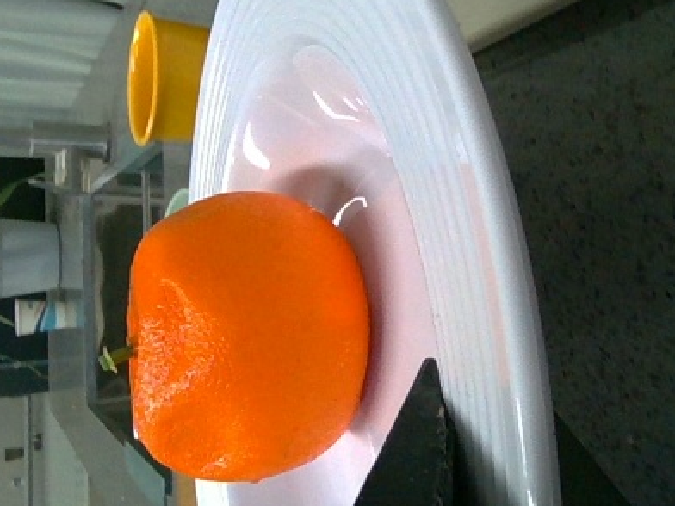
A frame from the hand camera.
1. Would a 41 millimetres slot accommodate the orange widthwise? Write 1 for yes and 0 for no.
0
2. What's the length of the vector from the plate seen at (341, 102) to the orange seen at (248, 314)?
53 millimetres
